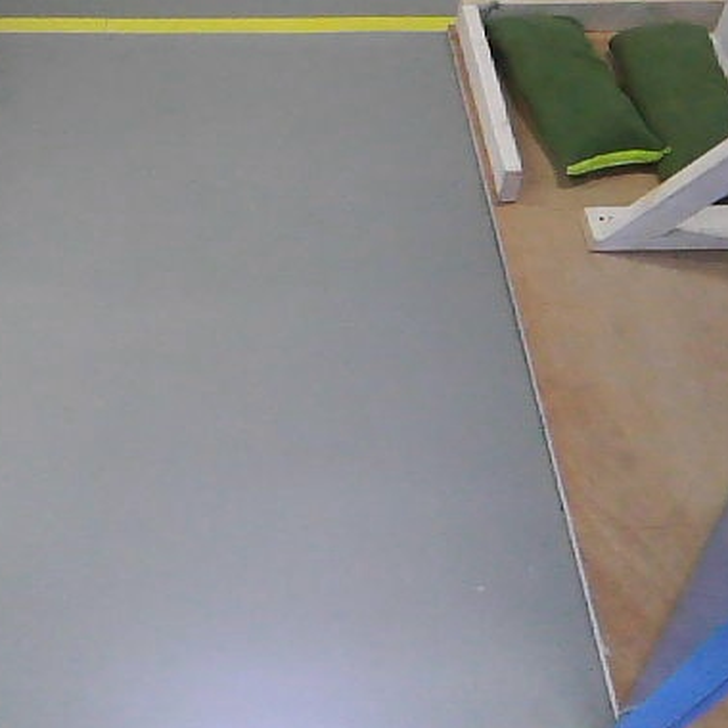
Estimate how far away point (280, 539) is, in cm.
135.4
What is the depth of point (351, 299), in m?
1.63
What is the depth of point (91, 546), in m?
1.34
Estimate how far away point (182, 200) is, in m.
1.79
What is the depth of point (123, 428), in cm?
147.2
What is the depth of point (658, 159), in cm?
178.6
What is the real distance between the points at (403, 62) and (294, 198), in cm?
47.6
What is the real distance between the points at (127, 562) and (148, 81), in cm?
104.0
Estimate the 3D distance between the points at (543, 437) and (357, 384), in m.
0.30
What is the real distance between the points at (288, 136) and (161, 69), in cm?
34.9
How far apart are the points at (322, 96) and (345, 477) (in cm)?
87.7
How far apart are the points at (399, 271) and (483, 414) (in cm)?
31.2
